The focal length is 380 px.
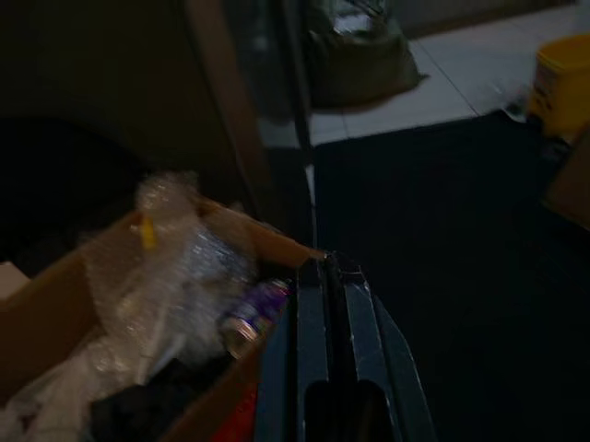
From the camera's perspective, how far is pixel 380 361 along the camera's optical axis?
0.225 ft

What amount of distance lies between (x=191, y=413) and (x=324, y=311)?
0.318 m

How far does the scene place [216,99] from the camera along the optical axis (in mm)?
616

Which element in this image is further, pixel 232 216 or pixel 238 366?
pixel 232 216

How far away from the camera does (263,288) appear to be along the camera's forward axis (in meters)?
0.461

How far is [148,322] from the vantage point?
437 millimetres

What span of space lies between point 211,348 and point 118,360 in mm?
154

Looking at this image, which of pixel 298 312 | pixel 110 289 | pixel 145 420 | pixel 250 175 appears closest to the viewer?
pixel 298 312

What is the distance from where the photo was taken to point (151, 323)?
1.405 ft

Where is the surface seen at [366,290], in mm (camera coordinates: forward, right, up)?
(85, 15, -16)

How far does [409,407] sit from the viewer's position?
0.064m

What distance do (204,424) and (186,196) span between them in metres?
0.313

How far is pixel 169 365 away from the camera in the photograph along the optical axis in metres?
0.381

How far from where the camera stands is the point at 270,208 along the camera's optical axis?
30.91 inches

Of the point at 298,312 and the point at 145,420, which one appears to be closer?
the point at 298,312

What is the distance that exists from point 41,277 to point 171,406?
291 mm

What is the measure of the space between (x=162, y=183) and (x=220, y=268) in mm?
175

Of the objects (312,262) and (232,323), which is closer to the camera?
(312,262)

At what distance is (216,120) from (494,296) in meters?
0.783

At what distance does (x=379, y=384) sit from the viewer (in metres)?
0.065

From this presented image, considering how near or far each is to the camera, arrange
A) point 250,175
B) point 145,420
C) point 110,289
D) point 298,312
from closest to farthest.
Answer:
point 298,312
point 145,420
point 110,289
point 250,175

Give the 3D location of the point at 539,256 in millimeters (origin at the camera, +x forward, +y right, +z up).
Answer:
(990, 640, -100)

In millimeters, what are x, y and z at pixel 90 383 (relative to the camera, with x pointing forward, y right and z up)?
(483, -265, -212)
